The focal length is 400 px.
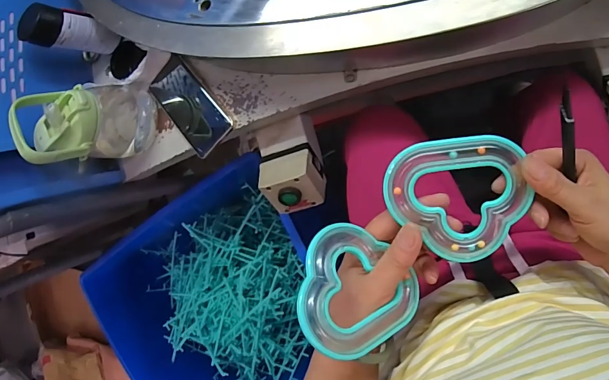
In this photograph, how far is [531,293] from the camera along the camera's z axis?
292 mm

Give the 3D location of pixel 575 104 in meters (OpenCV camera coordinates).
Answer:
(0.345, -0.131, 0.423)

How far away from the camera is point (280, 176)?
1.943 ft

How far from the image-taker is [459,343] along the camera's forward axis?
0.292m

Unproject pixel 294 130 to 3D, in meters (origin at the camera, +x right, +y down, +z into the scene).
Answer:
(-0.017, -0.093, 0.608)

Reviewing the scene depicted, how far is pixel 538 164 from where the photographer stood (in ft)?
0.797

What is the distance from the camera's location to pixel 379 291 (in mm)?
286

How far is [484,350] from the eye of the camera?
0.840 feet

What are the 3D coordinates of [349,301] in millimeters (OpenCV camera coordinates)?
(35, 87, 298)

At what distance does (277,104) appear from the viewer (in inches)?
21.84

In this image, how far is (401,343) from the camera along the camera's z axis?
0.374 m

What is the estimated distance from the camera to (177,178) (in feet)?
6.067
